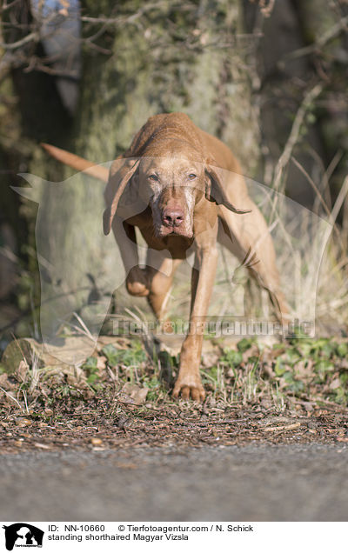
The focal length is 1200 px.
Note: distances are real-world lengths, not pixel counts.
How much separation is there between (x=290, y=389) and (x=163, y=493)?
426 cm

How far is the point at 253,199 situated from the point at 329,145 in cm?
1345

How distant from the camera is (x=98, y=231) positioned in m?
12.7

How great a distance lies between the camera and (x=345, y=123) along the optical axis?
81.1ft

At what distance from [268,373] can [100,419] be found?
242cm

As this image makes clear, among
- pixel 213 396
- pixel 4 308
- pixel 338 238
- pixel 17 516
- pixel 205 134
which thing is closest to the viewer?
pixel 17 516

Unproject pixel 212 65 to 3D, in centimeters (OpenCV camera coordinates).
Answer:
(39, -215, 1227)

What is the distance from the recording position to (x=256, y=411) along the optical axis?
23.6ft

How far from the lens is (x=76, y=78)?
1547cm

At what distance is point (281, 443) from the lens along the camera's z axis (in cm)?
577

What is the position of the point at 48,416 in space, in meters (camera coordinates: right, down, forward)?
(-0.70, 0.78, 6.67)

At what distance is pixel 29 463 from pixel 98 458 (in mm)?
353

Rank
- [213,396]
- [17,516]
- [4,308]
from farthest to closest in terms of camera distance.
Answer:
1. [4,308]
2. [213,396]
3. [17,516]

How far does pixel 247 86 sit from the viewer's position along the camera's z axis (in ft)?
42.3

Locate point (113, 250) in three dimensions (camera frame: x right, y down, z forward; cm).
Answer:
(-62, -26, 1230)

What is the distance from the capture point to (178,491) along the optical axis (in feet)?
14.0

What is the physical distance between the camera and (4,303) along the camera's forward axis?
17.6 metres

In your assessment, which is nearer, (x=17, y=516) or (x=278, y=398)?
(x=17, y=516)

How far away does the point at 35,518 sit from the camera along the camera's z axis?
3.86 meters

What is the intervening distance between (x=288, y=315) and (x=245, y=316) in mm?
503

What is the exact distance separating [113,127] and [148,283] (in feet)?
14.0

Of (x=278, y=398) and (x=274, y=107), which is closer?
(x=278, y=398)

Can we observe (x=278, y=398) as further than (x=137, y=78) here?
No
